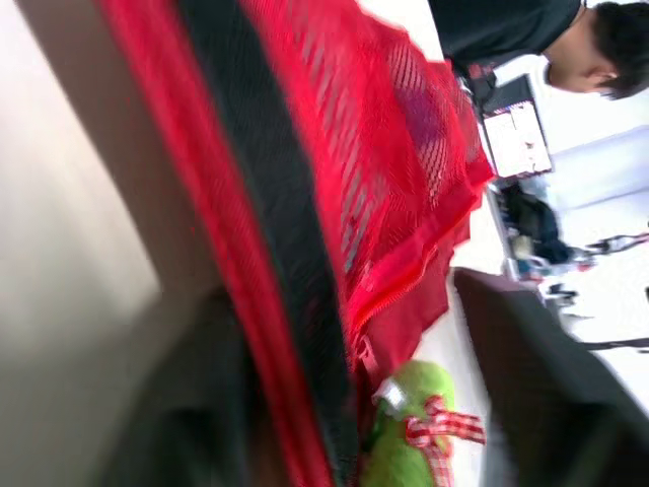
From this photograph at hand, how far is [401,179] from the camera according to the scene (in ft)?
0.575

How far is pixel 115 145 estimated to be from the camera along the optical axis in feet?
0.278

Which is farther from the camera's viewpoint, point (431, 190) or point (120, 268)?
point (431, 190)

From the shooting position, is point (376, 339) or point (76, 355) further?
point (376, 339)

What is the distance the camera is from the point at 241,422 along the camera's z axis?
71 mm

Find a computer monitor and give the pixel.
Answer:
(523, 137)

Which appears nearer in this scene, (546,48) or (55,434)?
(55,434)

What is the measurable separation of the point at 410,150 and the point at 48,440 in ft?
0.548

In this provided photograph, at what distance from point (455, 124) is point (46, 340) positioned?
0.708ft

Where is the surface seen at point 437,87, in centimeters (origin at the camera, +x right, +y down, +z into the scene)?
(6.0, -8.7, 21.6)

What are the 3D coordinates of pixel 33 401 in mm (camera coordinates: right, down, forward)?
(-48, 25, 64)

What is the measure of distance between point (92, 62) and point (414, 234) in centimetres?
13.3

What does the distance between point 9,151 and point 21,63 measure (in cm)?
1.8

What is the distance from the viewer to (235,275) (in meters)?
0.079

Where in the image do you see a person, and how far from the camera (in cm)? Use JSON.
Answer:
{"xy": [517, 36], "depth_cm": 98.3}

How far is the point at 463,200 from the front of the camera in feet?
0.715

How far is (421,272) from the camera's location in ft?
0.553

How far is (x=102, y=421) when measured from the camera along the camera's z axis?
71 mm

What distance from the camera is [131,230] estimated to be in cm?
8.2
